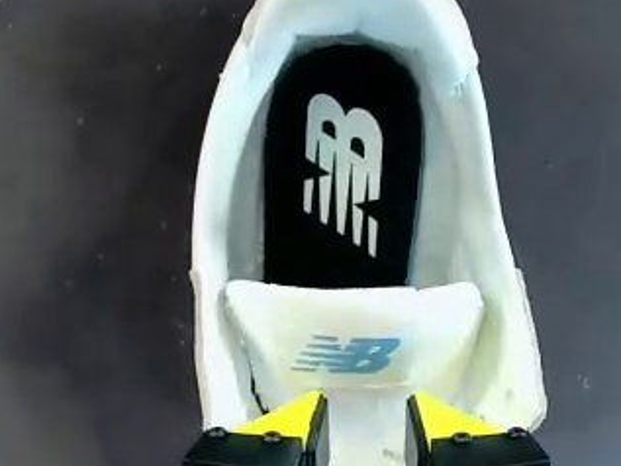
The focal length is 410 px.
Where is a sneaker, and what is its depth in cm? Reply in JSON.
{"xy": [304, 132], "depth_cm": 14.6}
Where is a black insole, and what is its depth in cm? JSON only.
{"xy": [343, 147], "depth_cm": 14.7}
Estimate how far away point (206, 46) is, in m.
0.173
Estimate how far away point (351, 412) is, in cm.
11.3
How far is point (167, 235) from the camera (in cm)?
18.8
